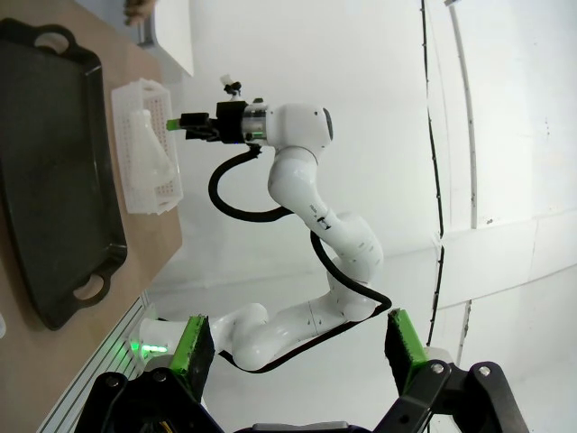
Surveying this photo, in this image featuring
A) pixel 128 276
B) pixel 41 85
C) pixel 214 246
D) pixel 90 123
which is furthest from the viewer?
pixel 214 246

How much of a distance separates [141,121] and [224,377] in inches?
63.41

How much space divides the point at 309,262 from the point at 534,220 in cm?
139.7

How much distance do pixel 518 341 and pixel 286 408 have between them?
5.626ft

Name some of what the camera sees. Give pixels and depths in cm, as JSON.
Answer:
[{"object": "tray", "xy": [45, 171], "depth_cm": 36.1}]

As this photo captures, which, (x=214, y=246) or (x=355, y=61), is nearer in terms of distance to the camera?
(x=355, y=61)

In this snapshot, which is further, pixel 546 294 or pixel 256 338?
pixel 546 294

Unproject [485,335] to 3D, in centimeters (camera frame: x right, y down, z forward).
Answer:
(129.9, 75.3, 178.8)

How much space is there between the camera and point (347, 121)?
1398 millimetres

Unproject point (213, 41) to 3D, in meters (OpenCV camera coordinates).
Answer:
(-0.331, -0.789, 1.271)

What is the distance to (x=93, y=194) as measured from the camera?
497 mm

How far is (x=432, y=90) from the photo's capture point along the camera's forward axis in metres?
1.372

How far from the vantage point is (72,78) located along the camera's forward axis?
422 mm

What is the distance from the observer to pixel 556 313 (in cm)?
180.5

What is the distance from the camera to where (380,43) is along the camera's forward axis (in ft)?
4.286

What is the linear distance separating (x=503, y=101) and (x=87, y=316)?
1916mm

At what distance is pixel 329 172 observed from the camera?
4.794ft

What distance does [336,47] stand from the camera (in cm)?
130.5
